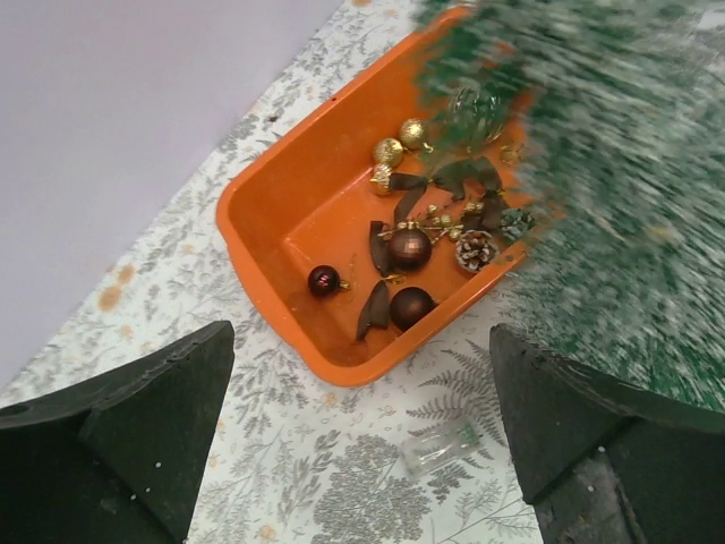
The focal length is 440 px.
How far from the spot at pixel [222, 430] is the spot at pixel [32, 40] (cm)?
about 45.9 centimetres
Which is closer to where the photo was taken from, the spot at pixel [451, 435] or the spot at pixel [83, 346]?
the spot at pixel [451, 435]
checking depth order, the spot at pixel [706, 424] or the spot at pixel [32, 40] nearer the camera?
the spot at pixel [706, 424]
